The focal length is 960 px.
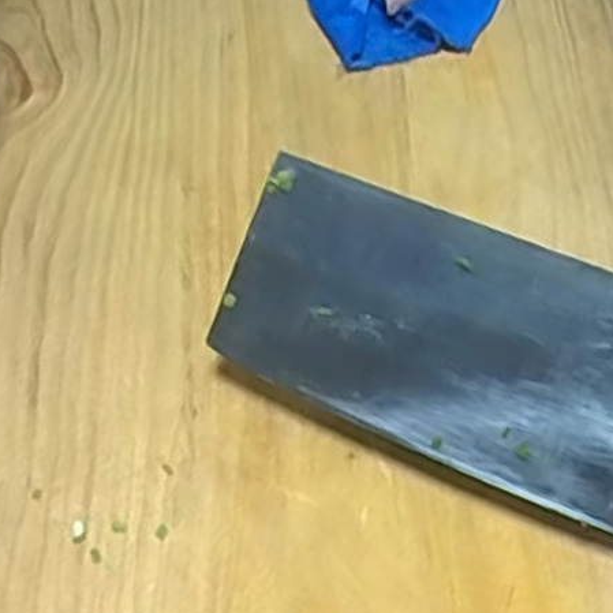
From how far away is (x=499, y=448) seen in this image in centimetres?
42.8

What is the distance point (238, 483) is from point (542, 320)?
0.164 metres

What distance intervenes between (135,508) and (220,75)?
0.893ft

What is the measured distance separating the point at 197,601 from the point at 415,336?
0.506 ft

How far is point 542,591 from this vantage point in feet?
1.373

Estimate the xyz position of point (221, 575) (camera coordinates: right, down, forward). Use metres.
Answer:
(-0.038, 0.122, 0.439)

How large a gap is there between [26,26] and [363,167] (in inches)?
9.36

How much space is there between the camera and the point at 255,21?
2.039 feet

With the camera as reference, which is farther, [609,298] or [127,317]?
[127,317]

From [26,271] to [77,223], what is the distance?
3.8 centimetres

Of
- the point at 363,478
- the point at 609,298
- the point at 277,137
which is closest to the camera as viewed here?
the point at 609,298

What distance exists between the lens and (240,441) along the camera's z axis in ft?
1.558

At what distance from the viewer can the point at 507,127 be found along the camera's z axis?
55.6cm

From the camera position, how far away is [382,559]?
1.422ft

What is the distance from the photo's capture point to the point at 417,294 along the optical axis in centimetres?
44.2

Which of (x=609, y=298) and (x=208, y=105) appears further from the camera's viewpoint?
(x=208, y=105)

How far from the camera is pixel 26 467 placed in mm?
477

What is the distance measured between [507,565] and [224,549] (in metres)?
0.130

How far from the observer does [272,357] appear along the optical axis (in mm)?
465

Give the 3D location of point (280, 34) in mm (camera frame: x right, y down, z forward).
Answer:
(-15, -170, 615)

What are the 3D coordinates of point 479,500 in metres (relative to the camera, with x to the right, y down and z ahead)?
(0.081, 0.091, 0.442)

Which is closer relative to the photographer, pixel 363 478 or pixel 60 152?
pixel 363 478

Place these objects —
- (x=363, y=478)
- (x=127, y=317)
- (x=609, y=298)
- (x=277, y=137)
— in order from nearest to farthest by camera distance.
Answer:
(x=609, y=298)
(x=363, y=478)
(x=127, y=317)
(x=277, y=137)
